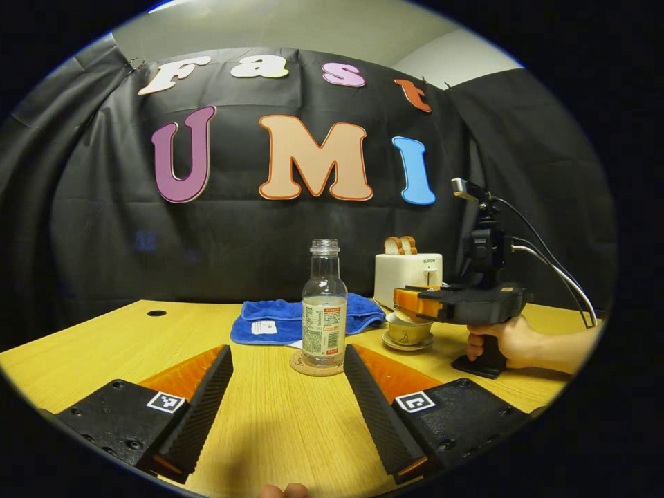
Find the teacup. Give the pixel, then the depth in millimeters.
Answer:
(407, 332), 305 millimeters

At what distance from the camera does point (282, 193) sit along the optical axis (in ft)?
1.895

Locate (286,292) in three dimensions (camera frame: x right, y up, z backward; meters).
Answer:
(-0.132, -0.145, -0.627)

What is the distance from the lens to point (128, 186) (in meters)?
0.439

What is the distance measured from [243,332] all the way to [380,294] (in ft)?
1.309

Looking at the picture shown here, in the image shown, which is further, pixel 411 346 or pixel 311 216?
pixel 311 216

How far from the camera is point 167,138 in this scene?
0.450m

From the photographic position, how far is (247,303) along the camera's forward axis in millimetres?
515

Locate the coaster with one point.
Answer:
(305, 367)

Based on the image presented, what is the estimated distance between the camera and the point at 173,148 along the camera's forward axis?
0.461 meters

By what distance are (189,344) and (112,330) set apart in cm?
20.9

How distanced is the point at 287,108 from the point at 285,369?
2.559 ft

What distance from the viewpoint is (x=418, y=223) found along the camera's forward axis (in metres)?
0.718

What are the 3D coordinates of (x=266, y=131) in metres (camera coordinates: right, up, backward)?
(-0.176, 0.404, -0.554)

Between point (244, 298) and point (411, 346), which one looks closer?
point (411, 346)

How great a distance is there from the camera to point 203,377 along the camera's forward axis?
0.085 m

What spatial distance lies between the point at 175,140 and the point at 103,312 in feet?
2.287

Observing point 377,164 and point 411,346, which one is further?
point 377,164

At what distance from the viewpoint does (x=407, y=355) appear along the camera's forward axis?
0.306 meters

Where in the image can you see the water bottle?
(324, 304)
